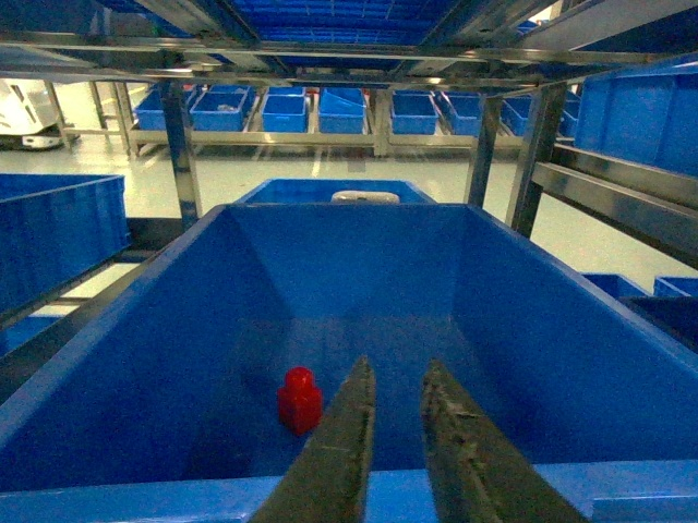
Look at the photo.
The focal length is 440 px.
In camera coordinates, pixel 558,116 has a depth of 34.4 inches.
Pixel 668,183 sits 24.0 inches from the camera.
Seen from the camera, the red block located at 300,399 lies at a depth of 15.6 inches.
